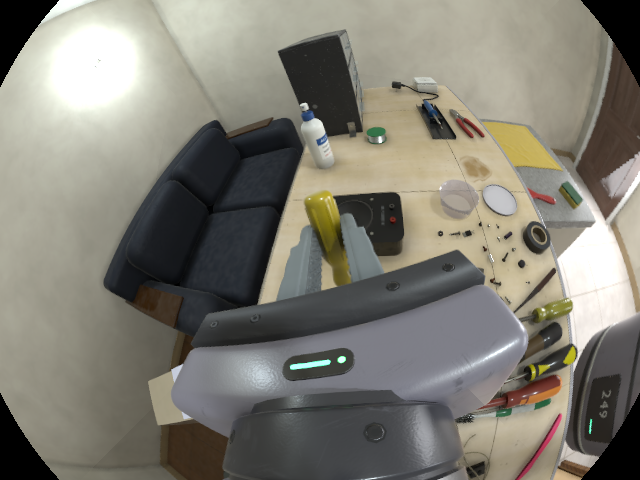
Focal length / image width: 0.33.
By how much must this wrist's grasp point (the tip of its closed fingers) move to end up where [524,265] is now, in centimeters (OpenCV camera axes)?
(34.0, 5.1, 5.8)

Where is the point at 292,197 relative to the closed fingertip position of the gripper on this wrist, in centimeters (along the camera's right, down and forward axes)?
(-7.3, -9.3, 30.6)

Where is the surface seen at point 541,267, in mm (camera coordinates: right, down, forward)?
(396, 49, 231)

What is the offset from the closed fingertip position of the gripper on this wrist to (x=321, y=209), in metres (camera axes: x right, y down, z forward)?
(-0.008, -0.016, -0.029)

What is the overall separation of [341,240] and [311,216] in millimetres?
31

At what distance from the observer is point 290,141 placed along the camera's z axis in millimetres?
1671

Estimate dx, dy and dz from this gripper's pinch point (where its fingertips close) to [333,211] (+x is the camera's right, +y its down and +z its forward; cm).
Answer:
(0.1, -1.5, -2.4)

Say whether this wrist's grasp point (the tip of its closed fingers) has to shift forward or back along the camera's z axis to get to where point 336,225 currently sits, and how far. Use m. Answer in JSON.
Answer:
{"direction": "back", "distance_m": 0.020}

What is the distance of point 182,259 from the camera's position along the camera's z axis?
116.9cm

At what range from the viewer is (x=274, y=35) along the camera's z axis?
1182mm

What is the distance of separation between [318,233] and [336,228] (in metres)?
0.015

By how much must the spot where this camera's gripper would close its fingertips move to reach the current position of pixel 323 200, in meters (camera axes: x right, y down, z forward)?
(-0.006, -0.022, -0.031)

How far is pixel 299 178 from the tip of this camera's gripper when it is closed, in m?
0.376

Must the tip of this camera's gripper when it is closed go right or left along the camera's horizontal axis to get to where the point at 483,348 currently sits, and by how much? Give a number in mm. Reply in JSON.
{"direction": "right", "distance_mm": 28}

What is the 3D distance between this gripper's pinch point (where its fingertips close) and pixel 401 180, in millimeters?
318

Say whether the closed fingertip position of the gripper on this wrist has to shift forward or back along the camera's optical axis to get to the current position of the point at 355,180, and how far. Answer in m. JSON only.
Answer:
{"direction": "forward", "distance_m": 0.278}

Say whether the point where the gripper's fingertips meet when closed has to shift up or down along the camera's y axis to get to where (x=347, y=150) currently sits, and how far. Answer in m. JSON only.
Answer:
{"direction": "up", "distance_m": 0.234}

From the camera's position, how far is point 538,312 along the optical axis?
18.6cm

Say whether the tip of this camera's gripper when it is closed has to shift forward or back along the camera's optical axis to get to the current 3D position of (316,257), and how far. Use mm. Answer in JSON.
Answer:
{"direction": "back", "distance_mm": 34}

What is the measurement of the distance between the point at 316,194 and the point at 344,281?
0.260 feet
